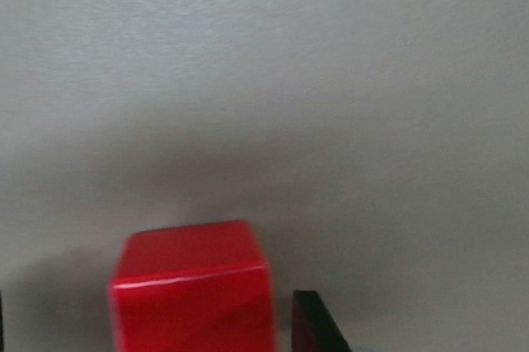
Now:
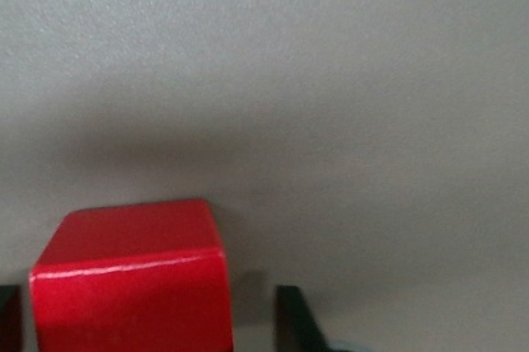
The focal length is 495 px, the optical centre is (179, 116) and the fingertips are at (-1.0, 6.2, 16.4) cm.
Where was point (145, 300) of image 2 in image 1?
[203, 303]
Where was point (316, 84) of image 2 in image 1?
[336, 102]
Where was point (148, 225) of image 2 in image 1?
[202, 241]
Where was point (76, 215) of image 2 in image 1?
[140, 234]
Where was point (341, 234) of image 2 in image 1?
[367, 244]
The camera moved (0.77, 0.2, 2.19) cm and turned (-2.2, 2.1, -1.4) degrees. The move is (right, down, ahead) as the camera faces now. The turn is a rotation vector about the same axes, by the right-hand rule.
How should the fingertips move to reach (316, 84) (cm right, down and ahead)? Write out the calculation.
Match in image 1: (336, 102)
Lens distortion: small
Without the rotation = (336, 102) rotated by (2.2, -2.1, 1.4) degrees = (317, 87)
Shift in y = 87 - 84 = 3 px, too small to triangulate
Depth ~ 16.8 cm
Right of the camera = (x - centre x) * depth / focal length = (316 - 179) * 16.8 / 495 = 4.6 cm
Down from the camera = (y - centre y) * depth / focal length = (84 - 116) * 16.8 / 495 = -1.1 cm
From the fingertips = (right, down, depth) - fingertips = (4.6, -1.1, 16.8) - (-1.0, 6.2, 16.4) = (5.6, -7.3, 0.4) cm
Between the fingers? no
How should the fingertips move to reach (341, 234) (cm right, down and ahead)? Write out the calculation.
Match in image 1: (367, 244)
Lens distortion: small
Without the rotation = (367, 244) rotated by (2.2, -2.1, 1.4) degrees = (342, 227)
Shift in y = 227 - 234 = -7 px, too small to triangulate
Depth ~ 17.4 cm
Right of the camera = (x - centre x) * depth / focal length = (341 - 179) * 17.4 / 495 = 5.7 cm
Down from the camera = (y - centre y) * depth / focal length = (234 - 116) * 17.4 / 495 = 4.1 cm
From the fingertips = (right, down, depth) - fingertips = (5.7, 4.1, 17.4) - (-1.0, 6.2, 16.4) = (6.7, -2.1, 1.0) cm
Between the fingers? no
